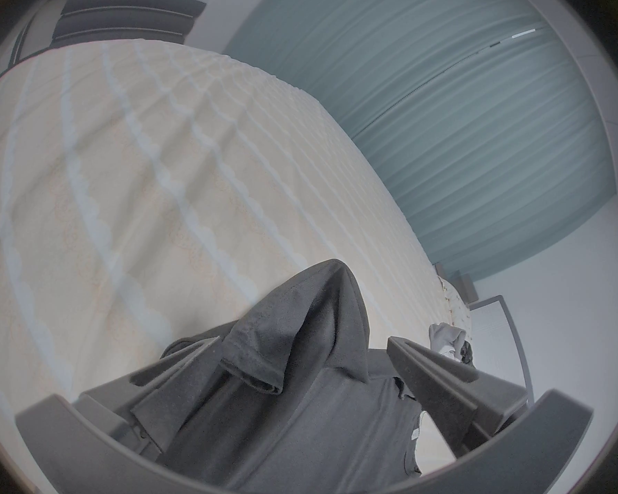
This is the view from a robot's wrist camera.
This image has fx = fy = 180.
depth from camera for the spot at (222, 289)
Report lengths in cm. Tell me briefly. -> The spot at (222, 289) sits 13.6 cm from the camera.
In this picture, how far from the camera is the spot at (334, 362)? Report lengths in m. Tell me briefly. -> In this image, the depth of the spot at (334, 362) is roughly 0.145 m.
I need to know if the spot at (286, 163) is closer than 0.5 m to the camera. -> Yes
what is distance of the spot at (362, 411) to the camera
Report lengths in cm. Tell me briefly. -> Relative to the camera, the spot at (362, 411) sits at a depth of 17.1 cm.
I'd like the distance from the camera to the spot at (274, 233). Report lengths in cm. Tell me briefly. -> The distance between the lens and the spot at (274, 233) is 20.6 cm.
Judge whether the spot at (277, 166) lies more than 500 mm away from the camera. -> No
